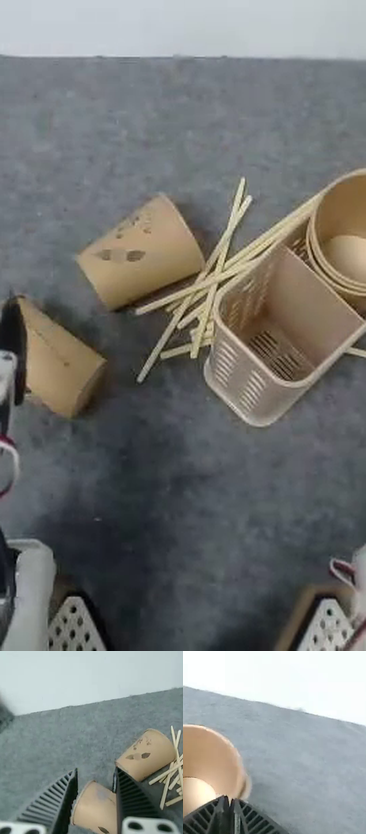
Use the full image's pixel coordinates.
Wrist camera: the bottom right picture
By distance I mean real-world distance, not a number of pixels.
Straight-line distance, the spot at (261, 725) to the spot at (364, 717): 244 millimetres.
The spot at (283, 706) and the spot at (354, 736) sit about 160 millimetres from each other.
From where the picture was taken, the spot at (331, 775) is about 456 millimetres away.
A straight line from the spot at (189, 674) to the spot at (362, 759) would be 376 millimetres long.
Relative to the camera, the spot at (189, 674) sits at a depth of 538 millimetres.
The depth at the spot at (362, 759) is 501 millimetres.
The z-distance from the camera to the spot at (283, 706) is 592 millimetres.
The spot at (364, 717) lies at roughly 607 millimetres from the camera.
